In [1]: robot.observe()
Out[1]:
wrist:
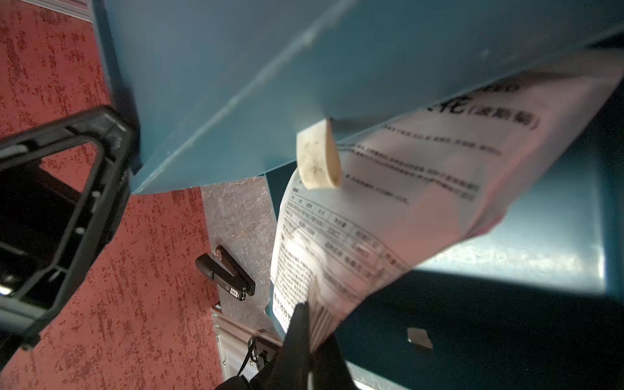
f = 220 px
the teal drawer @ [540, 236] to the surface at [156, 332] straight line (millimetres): 717
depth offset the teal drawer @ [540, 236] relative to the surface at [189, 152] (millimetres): 54
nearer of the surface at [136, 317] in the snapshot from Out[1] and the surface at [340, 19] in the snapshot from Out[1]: surface at [340, 19] in the snapshot from Out[1]
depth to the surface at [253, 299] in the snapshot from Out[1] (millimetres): 476
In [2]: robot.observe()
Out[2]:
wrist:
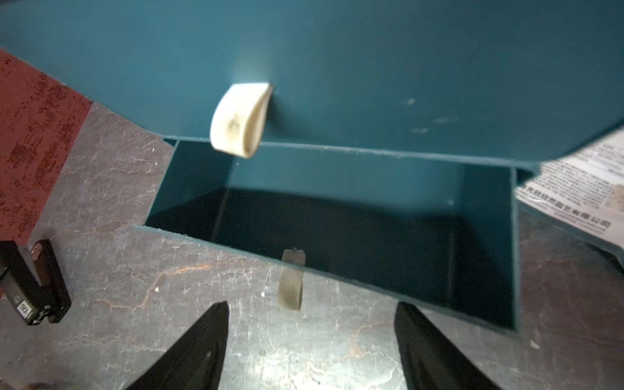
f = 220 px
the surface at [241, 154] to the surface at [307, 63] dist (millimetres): 32
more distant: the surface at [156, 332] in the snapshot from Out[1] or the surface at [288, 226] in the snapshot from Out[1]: surface at [156, 332] in the snapshot from Out[1]
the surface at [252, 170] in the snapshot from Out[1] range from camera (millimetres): 122
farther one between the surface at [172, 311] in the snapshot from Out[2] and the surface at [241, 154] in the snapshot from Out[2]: surface at [172, 311] in the snapshot from Out[2]
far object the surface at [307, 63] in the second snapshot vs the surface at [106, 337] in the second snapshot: surface at [106, 337] in the second snapshot
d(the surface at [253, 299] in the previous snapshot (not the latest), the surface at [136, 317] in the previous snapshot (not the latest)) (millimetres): 292
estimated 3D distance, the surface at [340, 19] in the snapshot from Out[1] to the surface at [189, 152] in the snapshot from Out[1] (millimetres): 54
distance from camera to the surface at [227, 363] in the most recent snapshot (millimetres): 232
